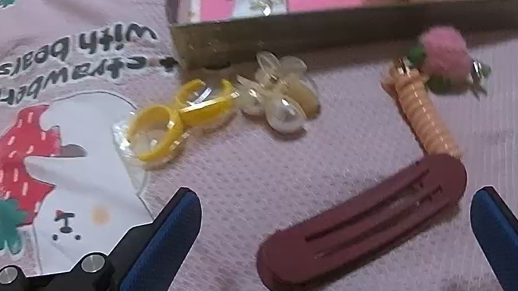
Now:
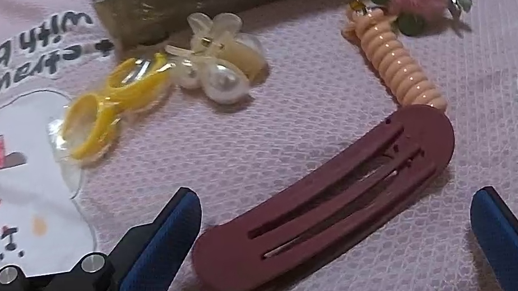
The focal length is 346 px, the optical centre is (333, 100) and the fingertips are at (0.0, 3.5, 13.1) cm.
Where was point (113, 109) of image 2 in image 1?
[183, 124]
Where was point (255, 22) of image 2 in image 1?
[309, 65]
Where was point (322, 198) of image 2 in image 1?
[360, 217]
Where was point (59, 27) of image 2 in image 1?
[122, 36]
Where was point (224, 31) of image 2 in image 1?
[290, 72]
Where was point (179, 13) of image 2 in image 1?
[246, 48]
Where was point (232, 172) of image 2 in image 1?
[290, 190]
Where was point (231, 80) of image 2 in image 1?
[291, 114]
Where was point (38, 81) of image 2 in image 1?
[100, 83]
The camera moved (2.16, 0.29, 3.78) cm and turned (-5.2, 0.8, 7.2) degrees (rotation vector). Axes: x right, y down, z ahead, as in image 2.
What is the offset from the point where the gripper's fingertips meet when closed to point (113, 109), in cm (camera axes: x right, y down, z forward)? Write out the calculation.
In image 1: (183, 124)
Lens distortion: too large to triangulate
Depth by eye ≈ 14.3 cm
Right of the camera ≈ -10.7 cm
Down from the camera ≈ 0.5 cm
From the fingertips = (right, down, depth) - fingertips = (-10.7, 0.5, 14.3) - (0.0, 3.5, 13.1) = (-10.7, -3.0, 1.2) cm
Between the fingers? no
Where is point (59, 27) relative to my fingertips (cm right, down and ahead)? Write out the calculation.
In image 1: (122, 36)
Lens distortion: too large to triangulate
Depth by eye ≈ 18.1 cm
Right of the camera ≈ -19.2 cm
Down from the camera ≈ -5.1 cm
From the fingertips = (right, down, depth) - fingertips = (-19.2, -5.1, 18.1) - (0.0, 3.5, 13.1) = (-19.2, -8.6, 5.0) cm
Between the fingers? no
